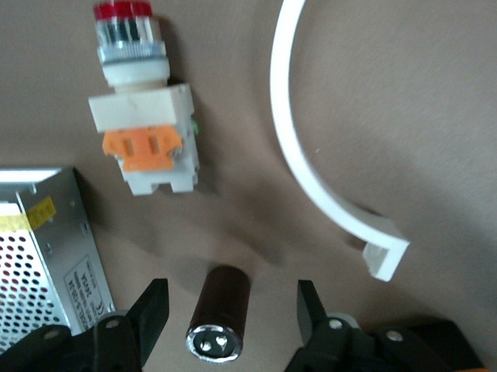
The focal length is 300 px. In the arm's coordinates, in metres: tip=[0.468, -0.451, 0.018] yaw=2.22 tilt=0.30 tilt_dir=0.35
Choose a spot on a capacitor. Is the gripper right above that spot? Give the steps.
Capacitor: at (218, 324)
Spot straight below the gripper: (232, 302)
Gap right in the image ≈ -0.004 m
Gap up in the image ≈ 0.002 m
Image right, in the arm's axes = (cos(yaw), sin(yaw)) = (cos(2.22), sin(2.22)) = (-0.605, 0.797)
Image up, in the arm's axes = (-sin(yaw), cos(yaw)) = (-0.797, -0.605)
Move = gap right × image right + gap up × image up = -0.004 × (-0.605, 0.797) + 0.002 × (-0.797, -0.605) = (0.001, -0.004) m
Target = tip + move = (0.468, -0.451) + (0.001, -0.004) = (0.469, -0.455) m
Distance to move = √(0.001² + (-0.004)²) = 0.004 m
Lined up (within 0.02 m)? 0.004 < 0.02, so yes
